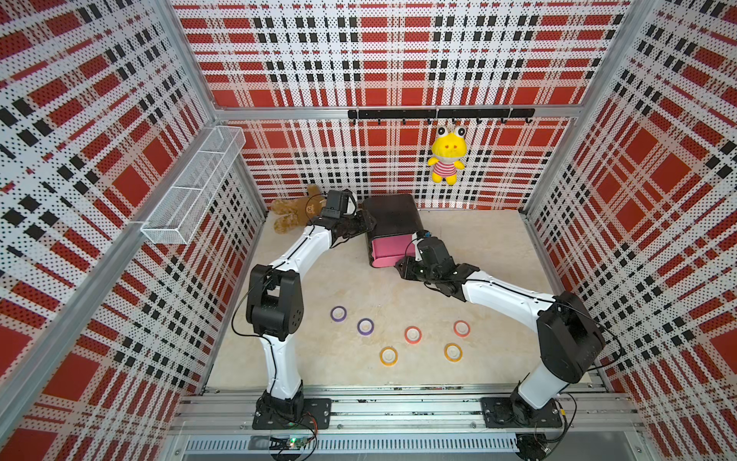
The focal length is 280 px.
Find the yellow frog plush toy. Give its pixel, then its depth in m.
(449, 147), 0.934 m
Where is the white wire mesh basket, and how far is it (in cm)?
(222, 145), 91.4 cm
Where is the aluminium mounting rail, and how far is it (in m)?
(458, 412), 0.762 m
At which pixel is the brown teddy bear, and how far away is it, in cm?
(293, 214), 114.5 cm
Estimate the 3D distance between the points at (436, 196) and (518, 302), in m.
0.804
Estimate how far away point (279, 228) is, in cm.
108.9
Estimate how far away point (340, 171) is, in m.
1.147
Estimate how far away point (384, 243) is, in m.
0.928
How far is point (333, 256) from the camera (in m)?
1.109
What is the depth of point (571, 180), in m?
1.006
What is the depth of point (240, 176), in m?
1.082
